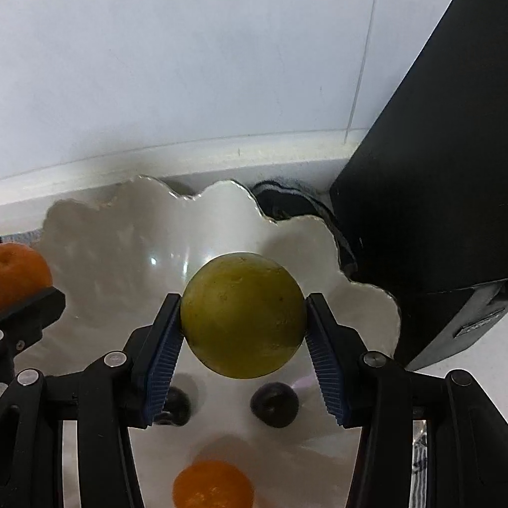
<question>Going by the photo, to move the orange at (10, 271) to where the yellow-green citrus fruit at (243, 312) is, would you go right or left?</question>
<answer>right</answer>
<question>Given a 6.3 cm finger opening, is the yellow-green citrus fruit at (243, 312) too wide? (Y/N)</question>
<answer>N</answer>
